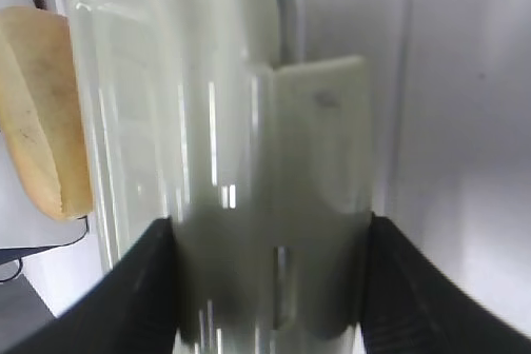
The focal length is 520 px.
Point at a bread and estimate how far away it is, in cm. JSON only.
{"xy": [32, 118], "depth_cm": 24.9}
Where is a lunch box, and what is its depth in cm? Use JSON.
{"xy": [209, 118], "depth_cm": 9.5}
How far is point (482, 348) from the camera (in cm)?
6.9
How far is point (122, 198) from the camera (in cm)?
14.2
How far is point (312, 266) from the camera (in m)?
0.097
